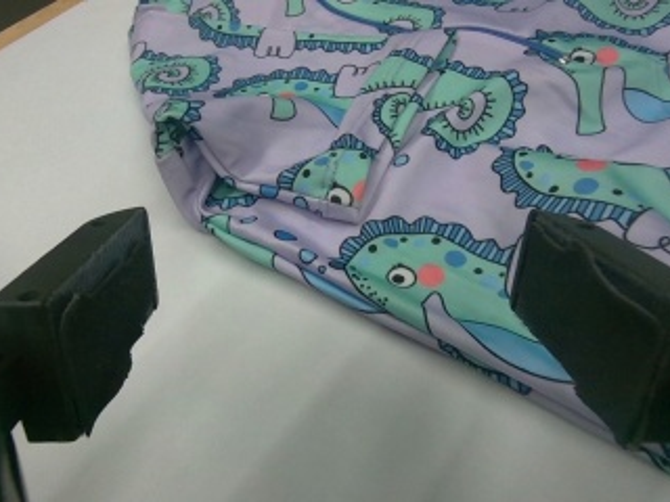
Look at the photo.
extra depth of the spot at pixel column 227, row 415 over the spot at pixel column 30, row 356 (millimeters) = 66
the spot at pixel column 505, row 268 z distance from camera (millimeters) = 145
camera-to-spot at pixel column 363, row 189 distance (millimeters) = 163
depth of the spot at pixel column 467, row 446 (millimeters) = 118
estimated depth of the spot at pixel column 490, row 452 (millimeters) = 116
direct distance the spot at pixel column 490, row 452–the spot at pixel column 250, row 367 (millimeters) = 70
